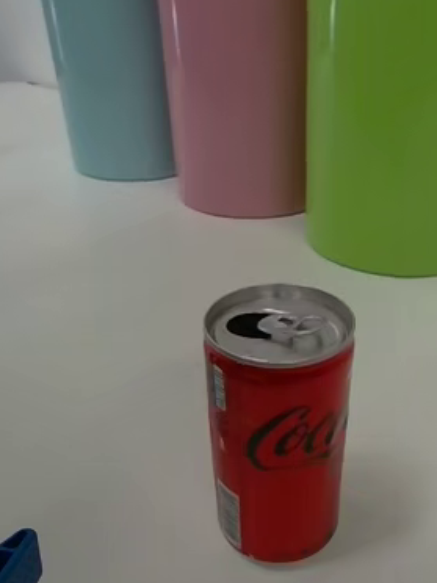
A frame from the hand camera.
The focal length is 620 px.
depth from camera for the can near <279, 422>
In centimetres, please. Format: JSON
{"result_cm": 20.1}
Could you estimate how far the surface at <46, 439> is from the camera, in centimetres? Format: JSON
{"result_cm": 31.6}
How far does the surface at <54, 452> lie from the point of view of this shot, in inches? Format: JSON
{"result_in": 12.1}
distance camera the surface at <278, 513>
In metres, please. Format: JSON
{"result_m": 0.222}
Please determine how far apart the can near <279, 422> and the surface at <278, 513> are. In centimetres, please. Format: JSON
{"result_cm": 4.5}
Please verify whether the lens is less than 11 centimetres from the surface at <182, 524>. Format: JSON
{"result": false}
